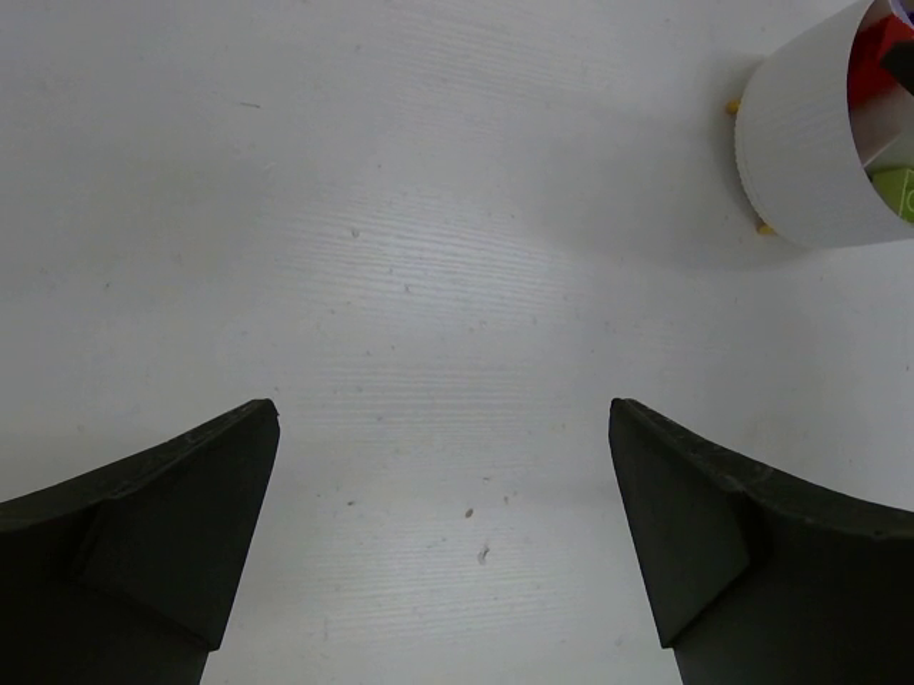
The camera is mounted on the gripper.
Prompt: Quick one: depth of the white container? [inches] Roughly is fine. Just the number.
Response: 13

